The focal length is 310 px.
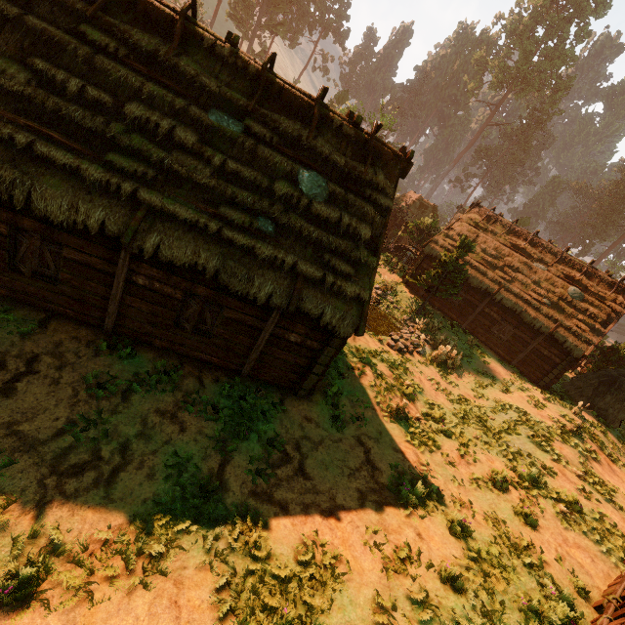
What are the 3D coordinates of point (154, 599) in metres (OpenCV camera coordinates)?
(-2.41, 4.39, 4.78)

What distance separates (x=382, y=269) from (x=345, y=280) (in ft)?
62.7

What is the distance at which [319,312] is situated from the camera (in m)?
8.51

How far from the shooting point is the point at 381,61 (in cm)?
7356

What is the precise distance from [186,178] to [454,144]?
8380cm

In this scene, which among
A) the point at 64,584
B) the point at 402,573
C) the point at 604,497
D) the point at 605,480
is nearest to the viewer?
the point at 64,584

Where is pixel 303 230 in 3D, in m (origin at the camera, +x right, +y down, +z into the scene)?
(-0.25, -2.24, 8.58)

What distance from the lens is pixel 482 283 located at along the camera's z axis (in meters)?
22.1

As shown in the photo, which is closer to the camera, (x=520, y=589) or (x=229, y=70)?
(x=520, y=589)

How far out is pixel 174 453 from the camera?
22.6 ft

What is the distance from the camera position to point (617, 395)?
18688mm

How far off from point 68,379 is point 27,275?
289 cm

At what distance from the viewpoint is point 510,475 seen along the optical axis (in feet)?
34.7

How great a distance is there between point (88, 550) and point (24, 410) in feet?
10.0

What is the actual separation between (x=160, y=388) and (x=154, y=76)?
25.7 ft

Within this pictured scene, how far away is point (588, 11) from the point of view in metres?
52.0

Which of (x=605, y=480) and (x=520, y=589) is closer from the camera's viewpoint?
(x=520, y=589)

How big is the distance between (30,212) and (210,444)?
6.70m

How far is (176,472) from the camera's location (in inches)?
262

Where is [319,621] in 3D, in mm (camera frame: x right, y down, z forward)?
(115, 4856, 4910)

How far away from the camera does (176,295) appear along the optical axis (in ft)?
27.5

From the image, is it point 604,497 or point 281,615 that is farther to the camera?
point 604,497

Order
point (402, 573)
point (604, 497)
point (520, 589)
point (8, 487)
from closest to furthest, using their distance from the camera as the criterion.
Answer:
1. point (8, 487)
2. point (402, 573)
3. point (520, 589)
4. point (604, 497)
